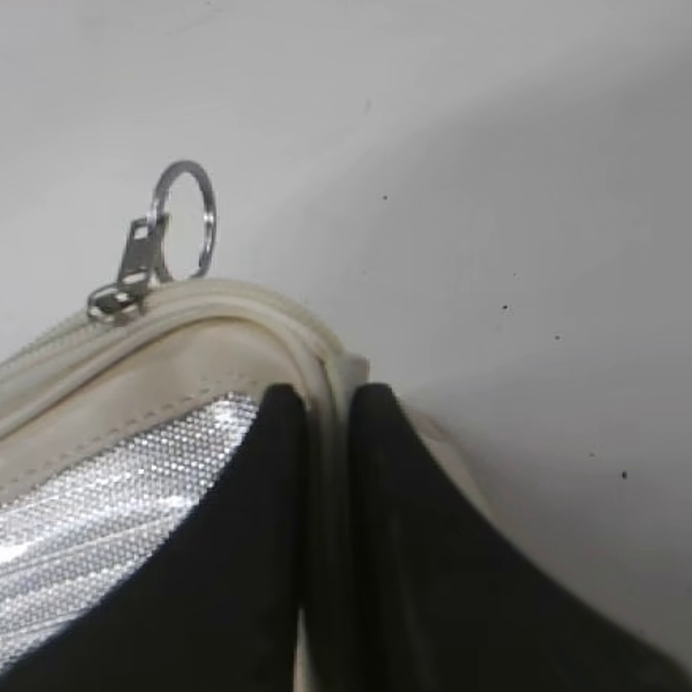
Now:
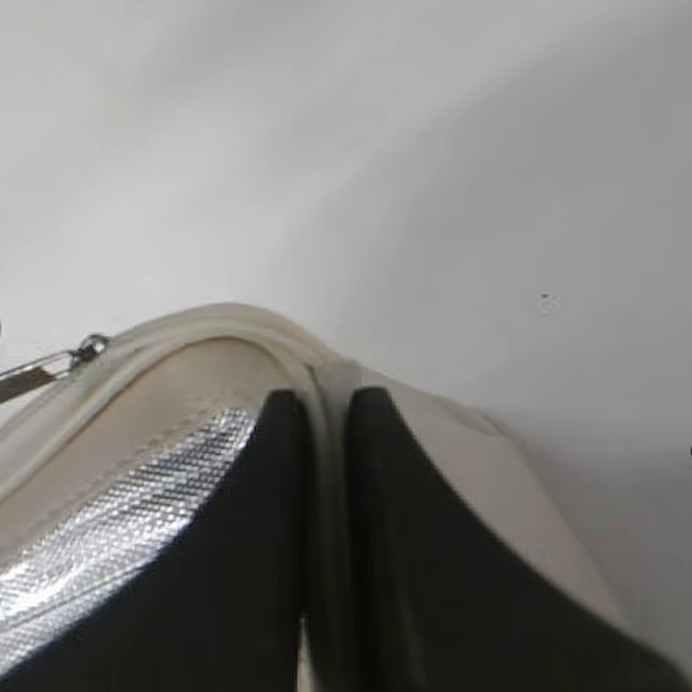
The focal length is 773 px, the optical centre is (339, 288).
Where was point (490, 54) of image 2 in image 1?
[499, 72]
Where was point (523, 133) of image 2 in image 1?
[521, 155]
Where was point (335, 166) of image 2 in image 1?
[327, 156]
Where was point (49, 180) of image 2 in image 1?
[20, 121]
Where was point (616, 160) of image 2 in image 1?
[608, 196]
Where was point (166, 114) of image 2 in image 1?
[157, 74]
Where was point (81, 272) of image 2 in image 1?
[42, 221]
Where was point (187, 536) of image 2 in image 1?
on the gripper
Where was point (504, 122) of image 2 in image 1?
[504, 141]
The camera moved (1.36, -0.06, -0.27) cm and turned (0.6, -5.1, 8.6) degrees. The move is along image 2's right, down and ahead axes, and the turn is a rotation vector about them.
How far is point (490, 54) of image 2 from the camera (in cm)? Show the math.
In image 1: (499, 72)
Lens distortion: small
Without the rotation = (499, 72) rotated by (-0.6, 5.1, -8.6) degrees = (537, 49)
Disparity in x = 537 − 490 = 47 px
Pixels from centre = 537 − 339 = 198 px
Depth = (focal length × move right − pixels from centre × move ahead) ÷ disparity = (773 × 1.36 − 198 × (-0.27)) ÷ 47 = (1051.28 − (-53.46)) ÷ 47 = 1104.74 ÷ 47 = 23.5 cm
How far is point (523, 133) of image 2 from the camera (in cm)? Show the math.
In image 1: (521, 155)
Lens distortion: small
Without the rotation = (521, 155) rotated by (-0.6, 5.1, -8.6) degrees = (573, 129)
Disparity in x = 573 − 523 = 50 px
Pixels from centre = 573 − 339 = 234 px
Depth = (focal length × move right − pixels from centre × move ahead) ÷ disparity = (773 × 1.36 − 234 × (-0.27)) ÷ 50 = (1051.28 − (-63.18)) ÷ 50 = 1114.46 ÷ 50 = 22.3 cm
